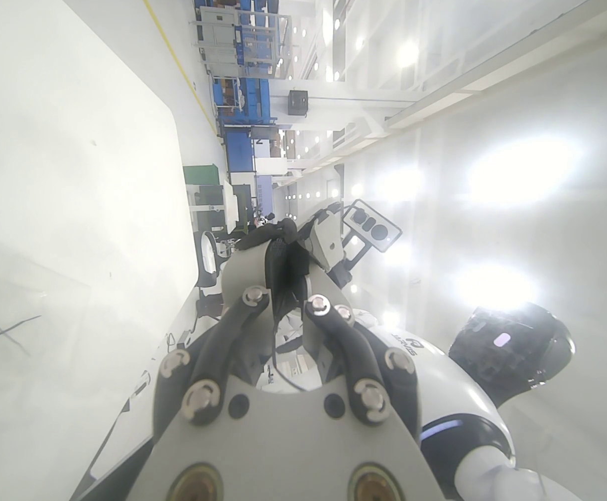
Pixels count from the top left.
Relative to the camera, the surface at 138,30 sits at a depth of 181.9 cm.
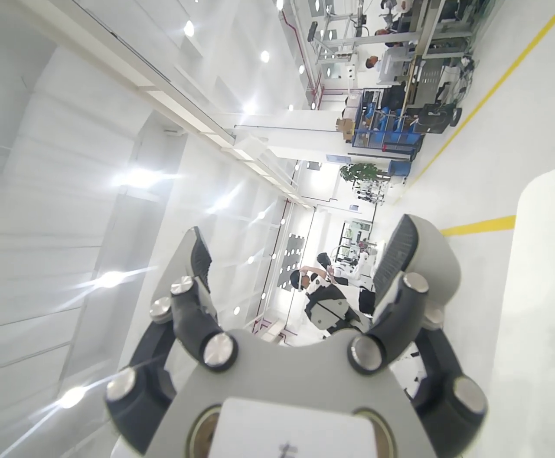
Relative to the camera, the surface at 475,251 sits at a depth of 169.2 cm.
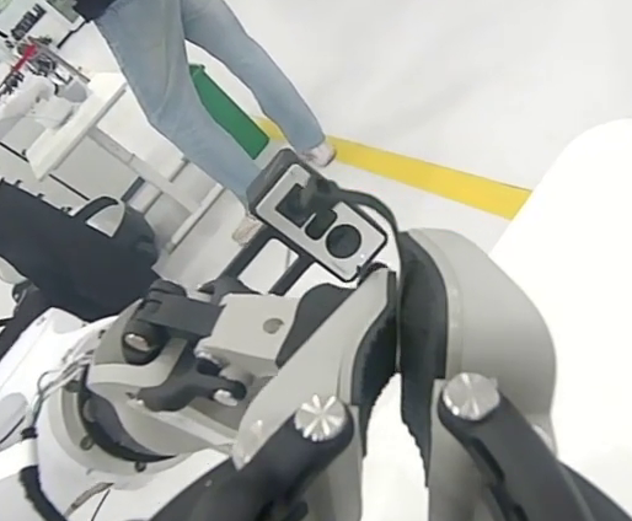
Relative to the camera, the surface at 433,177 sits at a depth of 172.4 cm.
